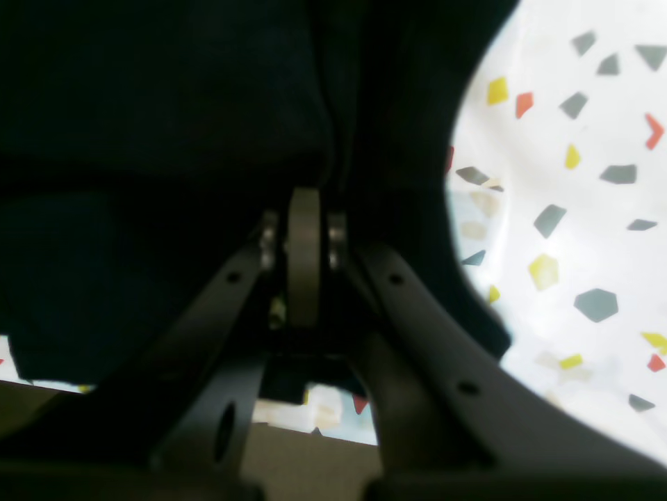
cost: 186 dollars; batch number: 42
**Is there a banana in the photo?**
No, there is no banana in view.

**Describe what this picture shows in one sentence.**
A dark gripper is over a black piece of fabric, which looks like a garment, lying on a white surface with grey, yellow and red flecks.

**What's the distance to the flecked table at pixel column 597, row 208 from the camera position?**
5.4 inches

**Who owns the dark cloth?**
Can't tell from the photo.

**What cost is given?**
186 dollars

